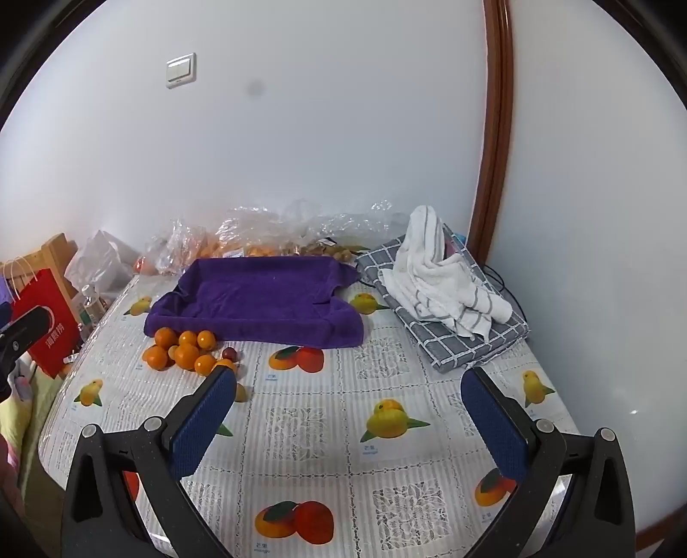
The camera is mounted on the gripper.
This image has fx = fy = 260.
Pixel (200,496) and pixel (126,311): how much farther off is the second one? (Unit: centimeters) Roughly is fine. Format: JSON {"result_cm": 24}
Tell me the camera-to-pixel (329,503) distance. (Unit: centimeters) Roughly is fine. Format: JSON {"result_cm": 21}
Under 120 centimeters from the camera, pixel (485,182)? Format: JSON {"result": true}
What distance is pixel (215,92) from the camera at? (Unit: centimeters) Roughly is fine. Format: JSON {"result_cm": 44}
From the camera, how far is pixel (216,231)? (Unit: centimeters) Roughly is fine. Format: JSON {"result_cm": 61}
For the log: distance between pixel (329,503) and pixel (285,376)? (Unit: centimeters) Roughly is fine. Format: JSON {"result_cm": 19}
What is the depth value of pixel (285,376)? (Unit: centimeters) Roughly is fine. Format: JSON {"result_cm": 36}
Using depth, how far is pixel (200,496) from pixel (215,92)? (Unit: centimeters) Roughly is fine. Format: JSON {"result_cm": 77}
